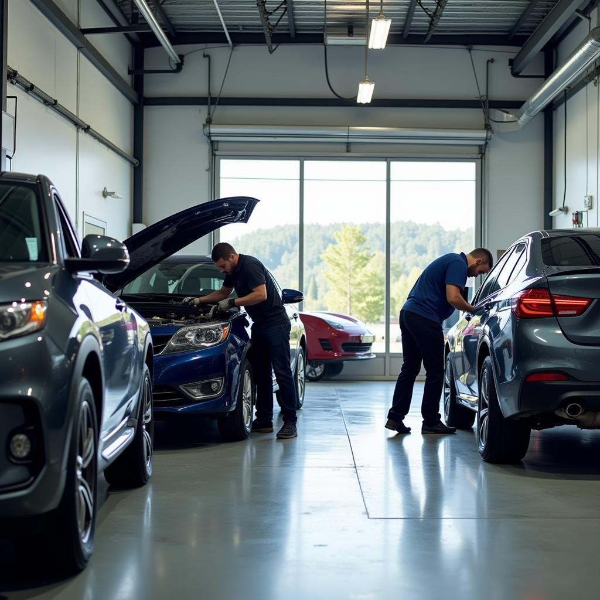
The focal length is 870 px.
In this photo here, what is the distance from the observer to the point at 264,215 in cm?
1644

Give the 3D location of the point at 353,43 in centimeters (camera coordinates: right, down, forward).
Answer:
(86, -418, 1426)

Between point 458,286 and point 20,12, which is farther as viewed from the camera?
point 20,12

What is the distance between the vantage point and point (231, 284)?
24.5ft

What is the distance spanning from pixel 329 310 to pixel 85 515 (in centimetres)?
1305

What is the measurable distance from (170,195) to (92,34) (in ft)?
12.9

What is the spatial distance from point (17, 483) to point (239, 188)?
13.8 metres

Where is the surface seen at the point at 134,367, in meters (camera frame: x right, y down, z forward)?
(-0.87, 0.35, 4.57)

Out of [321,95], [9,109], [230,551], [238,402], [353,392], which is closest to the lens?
[230,551]

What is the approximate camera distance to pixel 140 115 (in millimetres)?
16109

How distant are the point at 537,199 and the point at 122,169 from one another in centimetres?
757

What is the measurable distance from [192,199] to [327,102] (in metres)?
3.08

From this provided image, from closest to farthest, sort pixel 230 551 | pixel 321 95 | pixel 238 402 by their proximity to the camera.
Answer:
pixel 230 551, pixel 238 402, pixel 321 95

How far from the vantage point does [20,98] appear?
9.79m

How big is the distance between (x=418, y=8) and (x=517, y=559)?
41.5 feet

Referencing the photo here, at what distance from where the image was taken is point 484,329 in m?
6.05

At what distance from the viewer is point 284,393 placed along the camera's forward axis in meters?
7.53

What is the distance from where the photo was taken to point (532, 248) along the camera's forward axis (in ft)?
18.4

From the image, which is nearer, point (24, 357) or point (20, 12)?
point (24, 357)

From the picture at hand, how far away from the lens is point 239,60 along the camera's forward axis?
16203 millimetres

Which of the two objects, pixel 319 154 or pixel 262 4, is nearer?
pixel 262 4

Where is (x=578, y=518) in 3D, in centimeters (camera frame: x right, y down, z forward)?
(139, 109, 436)

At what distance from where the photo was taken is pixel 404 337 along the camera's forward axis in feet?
25.3
